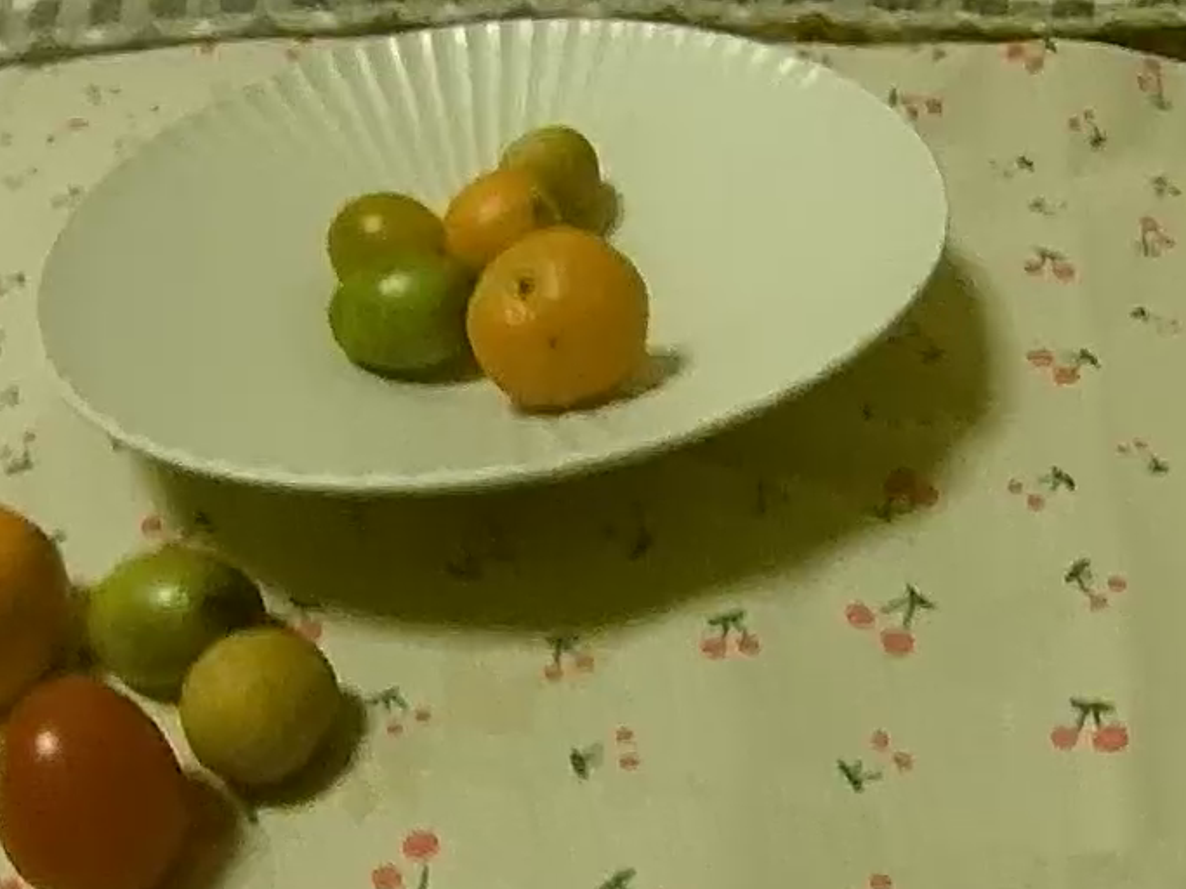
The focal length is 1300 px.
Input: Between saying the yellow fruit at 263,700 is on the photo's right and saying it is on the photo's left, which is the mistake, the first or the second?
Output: The first
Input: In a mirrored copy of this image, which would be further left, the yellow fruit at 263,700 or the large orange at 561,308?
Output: The large orange
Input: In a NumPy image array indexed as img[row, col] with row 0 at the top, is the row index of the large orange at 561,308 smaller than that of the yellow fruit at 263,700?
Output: Yes
